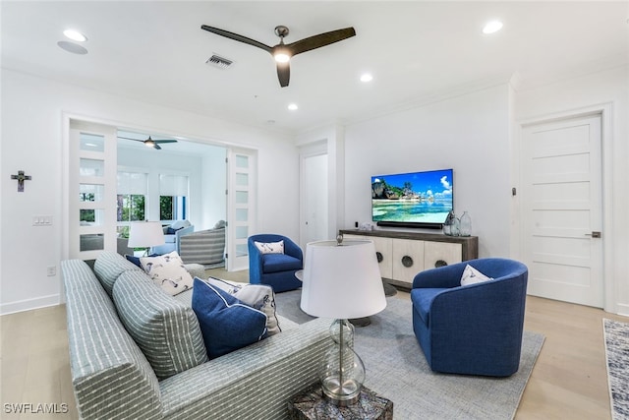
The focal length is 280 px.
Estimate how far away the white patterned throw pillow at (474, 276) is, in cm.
223.0
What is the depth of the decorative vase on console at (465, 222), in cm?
371.5
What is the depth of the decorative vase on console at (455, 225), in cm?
371.9
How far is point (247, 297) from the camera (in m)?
1.416
